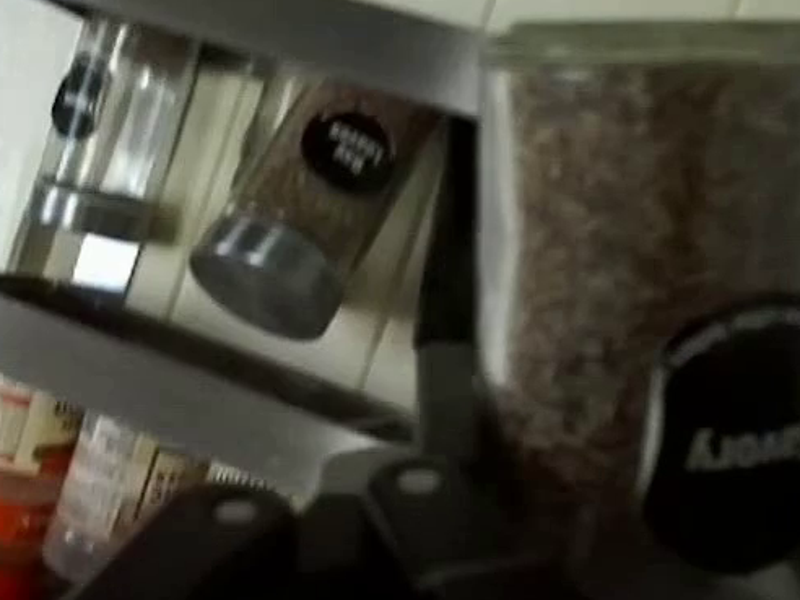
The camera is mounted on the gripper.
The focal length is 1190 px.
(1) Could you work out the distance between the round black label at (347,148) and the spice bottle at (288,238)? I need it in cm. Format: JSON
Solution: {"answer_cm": 3.4}
